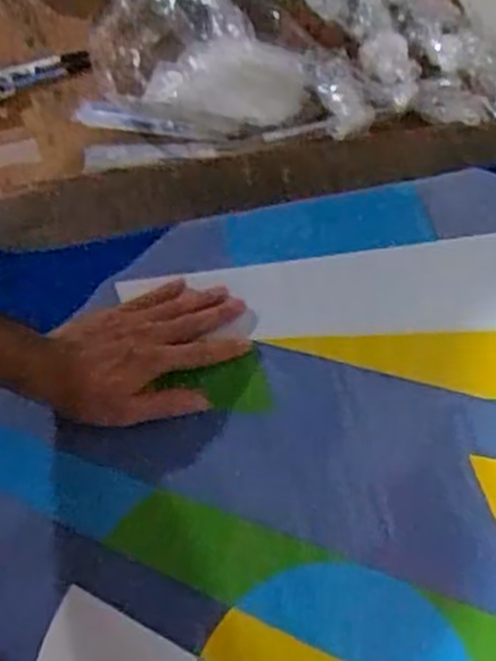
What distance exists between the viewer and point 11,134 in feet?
2.702

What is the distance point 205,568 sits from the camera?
586mm

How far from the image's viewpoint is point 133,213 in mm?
767

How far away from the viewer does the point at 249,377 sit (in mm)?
660

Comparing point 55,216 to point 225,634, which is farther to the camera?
point 55,216

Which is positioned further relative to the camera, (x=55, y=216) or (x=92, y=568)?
(x=55, y=216)

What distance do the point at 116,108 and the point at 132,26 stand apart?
0.350ft

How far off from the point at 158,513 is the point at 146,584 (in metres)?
0.051

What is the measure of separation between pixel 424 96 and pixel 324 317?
0.998 ft

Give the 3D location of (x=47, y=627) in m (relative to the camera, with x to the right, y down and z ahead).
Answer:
(-0.137, 0.203, 0.566)

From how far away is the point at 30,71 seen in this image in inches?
34.11

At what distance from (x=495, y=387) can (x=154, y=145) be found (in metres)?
0.431

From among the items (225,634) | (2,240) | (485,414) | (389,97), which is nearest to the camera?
(225,634)

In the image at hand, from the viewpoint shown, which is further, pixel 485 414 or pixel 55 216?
pixel 55 216

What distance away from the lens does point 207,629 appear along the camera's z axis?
567mm

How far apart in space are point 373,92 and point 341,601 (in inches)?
21.16

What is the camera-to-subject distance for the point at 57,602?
573mm

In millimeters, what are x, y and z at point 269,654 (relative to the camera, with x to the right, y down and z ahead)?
(16, 222, 558)

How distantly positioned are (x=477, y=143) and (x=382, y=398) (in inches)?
13.27

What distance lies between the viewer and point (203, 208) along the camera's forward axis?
768 millimetres

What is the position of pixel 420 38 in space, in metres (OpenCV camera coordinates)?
(0.194, -0.329, 0.862)

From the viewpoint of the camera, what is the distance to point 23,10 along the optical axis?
36.23 inches

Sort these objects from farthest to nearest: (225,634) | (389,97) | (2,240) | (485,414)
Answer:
1. (389,97)
2. (2,240)
3. (485,414)
4. (225,634)
